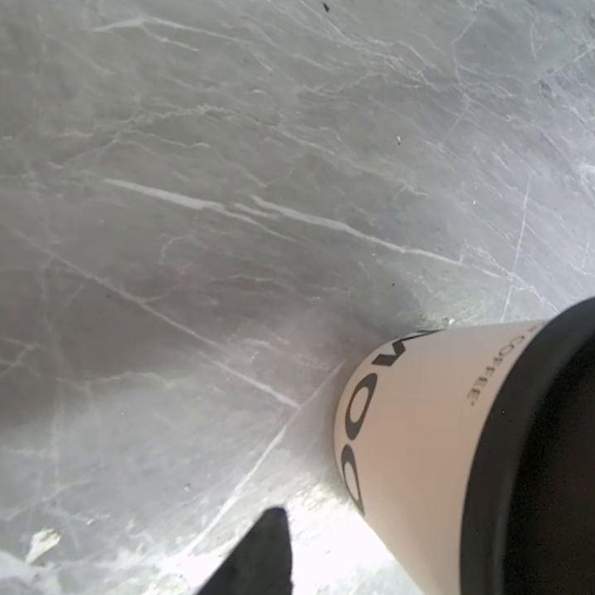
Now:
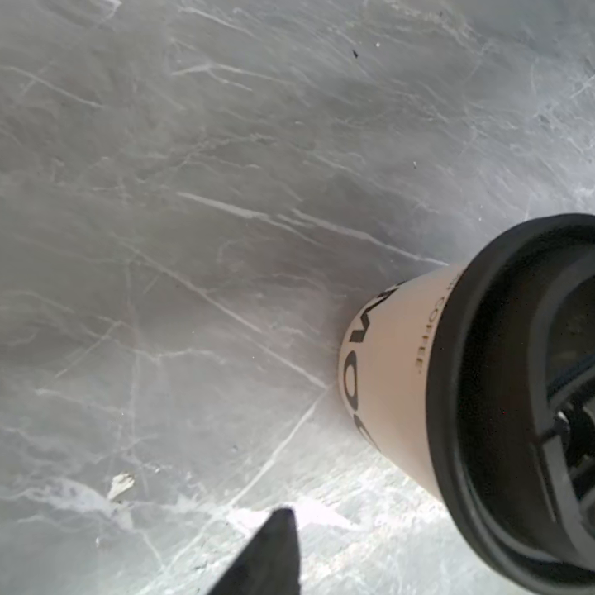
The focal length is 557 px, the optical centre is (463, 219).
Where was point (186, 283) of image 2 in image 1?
[120, 291]
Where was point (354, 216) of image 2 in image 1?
[328, 203]
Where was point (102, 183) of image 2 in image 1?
[4, 170]
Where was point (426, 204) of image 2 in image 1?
[413, 186]
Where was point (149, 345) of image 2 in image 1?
[75, 371]
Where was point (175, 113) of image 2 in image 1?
[99, 80]
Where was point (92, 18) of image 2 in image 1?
out of view
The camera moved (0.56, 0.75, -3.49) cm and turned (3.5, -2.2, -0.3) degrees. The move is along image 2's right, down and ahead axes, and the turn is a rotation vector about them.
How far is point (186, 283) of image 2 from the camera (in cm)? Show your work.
Match in image 1: (120, 291)
Lens distortion: small
Without the rotation = (120, 291) rotated by (-3.5, 2.2, 0.3) degrees = (145, 322)
Disparity in x = 145 − 186 = -41 px
Pixels from centre = 145 − 463 = -318 px
Depth = (focal length × move right − pixels from centre × move ahead) ÷ disparity = (557 × 0.56 − (-318) × (-3.49)) ÷ (-41) = (311.92 − 1109.82) ÷ (-41) = -797.9 ÷ (-41) = 19.5 cm
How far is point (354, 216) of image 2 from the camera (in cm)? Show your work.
Match in image 1: (328, 203)
Lens distortion: small
Without the rotation = (328, 203) rotated by (-3.5, 2.2, 0.3) degrees = (350, 236)
Disparity in y = 236 − 216 = 20 px
Pixels from centre = 236 − 219 = 17 px
Depth = (focal length × move down − pixels from centre × move ahead) ÷ disparity = (557 × 0.75 − 17 × (-3.49)) ÷ 20 = (417.75 − (-59.33)) ÷ 20 = 477.08 ÷ 20 = 23.9 cm
